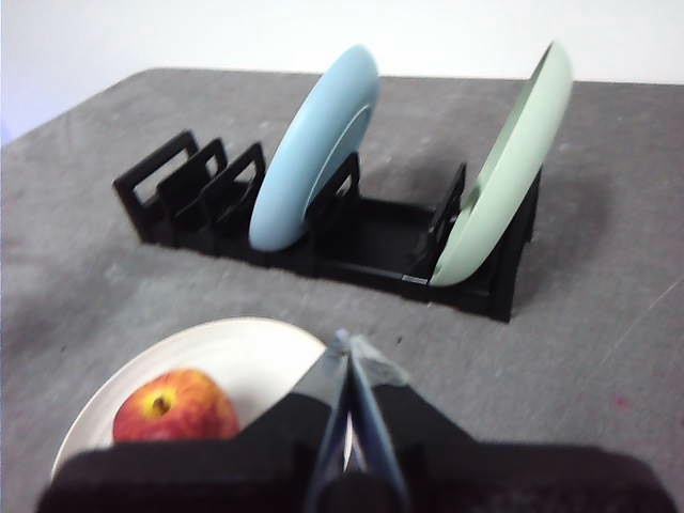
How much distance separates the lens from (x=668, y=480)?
28.5 cm

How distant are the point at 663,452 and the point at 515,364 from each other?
102 millimetres

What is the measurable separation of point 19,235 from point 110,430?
0.364 meters

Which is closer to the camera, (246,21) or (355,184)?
(355,184)

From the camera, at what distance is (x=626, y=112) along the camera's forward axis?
61.3 cm

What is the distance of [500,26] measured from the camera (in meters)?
0.707

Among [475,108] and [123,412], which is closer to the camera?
[123,412]

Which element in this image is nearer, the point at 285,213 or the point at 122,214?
the point at 285,213

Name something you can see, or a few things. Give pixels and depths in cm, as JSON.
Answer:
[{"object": "apple", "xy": [173, 406], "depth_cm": 28.7}]

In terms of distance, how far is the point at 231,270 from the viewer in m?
0.486

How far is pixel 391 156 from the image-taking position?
24.28 inches

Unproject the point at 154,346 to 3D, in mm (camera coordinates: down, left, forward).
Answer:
(73, 155, 384)

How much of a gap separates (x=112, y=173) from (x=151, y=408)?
1.607 feet

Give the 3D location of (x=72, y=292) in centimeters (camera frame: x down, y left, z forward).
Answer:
(3.8, 28.3, 49.3)

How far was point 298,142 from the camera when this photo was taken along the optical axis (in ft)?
1.118

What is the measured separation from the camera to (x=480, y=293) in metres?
0.387

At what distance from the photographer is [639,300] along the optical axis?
38.7cm
